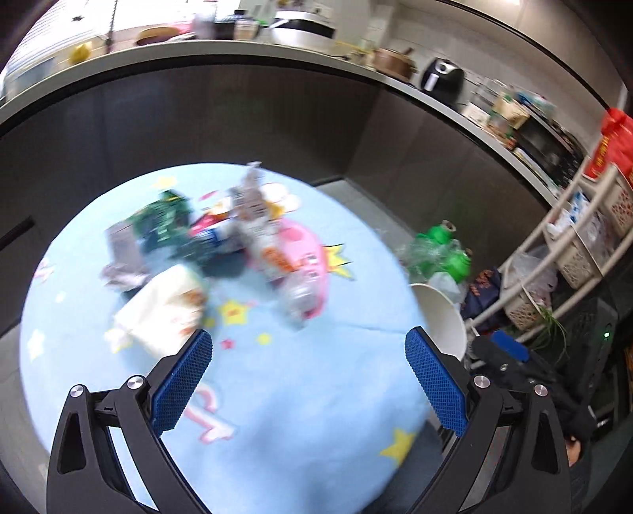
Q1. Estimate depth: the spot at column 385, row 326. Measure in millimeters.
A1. I'd say 282 millimeters.

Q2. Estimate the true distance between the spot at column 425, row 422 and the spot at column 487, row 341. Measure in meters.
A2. 0.144 meters or so.

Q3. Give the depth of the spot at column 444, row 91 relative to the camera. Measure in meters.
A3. The depth is 1.012 meters.

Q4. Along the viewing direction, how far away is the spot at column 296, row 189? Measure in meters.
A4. Around 0.409 meters.

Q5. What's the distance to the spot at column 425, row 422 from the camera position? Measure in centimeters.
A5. That's 22.3 centimeters.

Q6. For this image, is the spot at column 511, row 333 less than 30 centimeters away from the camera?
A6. No.

